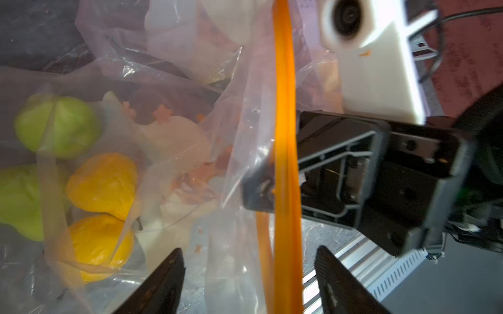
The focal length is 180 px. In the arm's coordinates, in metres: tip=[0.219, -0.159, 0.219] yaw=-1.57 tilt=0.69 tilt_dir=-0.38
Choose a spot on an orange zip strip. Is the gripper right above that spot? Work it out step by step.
Orange zip strip: at (292, 232)
Spot straight below the gripper: (213, 210)
Gap right in the image ≈ 0.010 m
Gap up in the image ≈ 0.016 m, ignoring height (the point only appears below the landing spot because of the viewpoint)
Image right, in the arm's axes = (cos(yaw), sin(yaw)) = (cos(-1.57), sin(-1.57)) = (0.001, -1.000)
Image up, in the arm's axes = (-sin(yaw), cos(yaw)) = (1.000, 0.001)
Move = gap right × image right + gap up × image up = 0.010 × (0.001, -1.000) + 0.016 × (1.000, 0.001) = (0.016, -0.010) m
New position = tip + move = (0.219, -0.159) + (0.016, -0.010) = (0.235, -0.169) m
Distance to move = √(0.016² + (-0.010)²) = 0.019 m
Lined up (within 0.02 m)? 0.019 < 0.02, so yes
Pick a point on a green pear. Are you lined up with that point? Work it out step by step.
Green pear: at (76, 130)
Spot straight below the gripper: (213, 210)
Gap right in the image ≈ -0.181 m
Gap up in the image ≈ 0.104 m
Image right, in the arm's axes = (cos(yaw), sin(yaw)) = (cos(-1.57), sin(-1.57)) = (0.001, -1.000)
Image up, in the arm's axes = (-sin(yaw), cos(yaw)) = (1.000, 0.001)
Move = gap right × image right + gap up × image up = -0.181 × (0.001, -1.000) + 0.104 × (1.000, 0.001) = (0.104, 0.181) m
New position = tip + move = (0.219, -0.159) + (0.104, 0.181) = (0.323, 0.022) m
Distance to move = √(0.104² + 0.181²) = 0.209 m
Lined up (within 0.02 m)? 0.209 ≥ 0.02, so no
